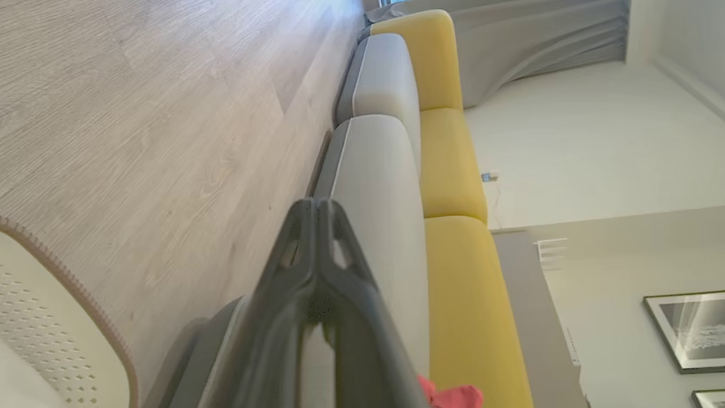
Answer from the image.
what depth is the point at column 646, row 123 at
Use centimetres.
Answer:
about 300.4 centimetres
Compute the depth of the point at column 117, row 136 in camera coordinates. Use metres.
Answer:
about 0.659 metres
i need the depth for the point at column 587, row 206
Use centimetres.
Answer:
about 250.4 centimetres
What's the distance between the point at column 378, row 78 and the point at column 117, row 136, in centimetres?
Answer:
about 167.0 centimetres
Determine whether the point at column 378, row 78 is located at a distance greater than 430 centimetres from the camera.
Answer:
no
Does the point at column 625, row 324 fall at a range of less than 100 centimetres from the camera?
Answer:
no
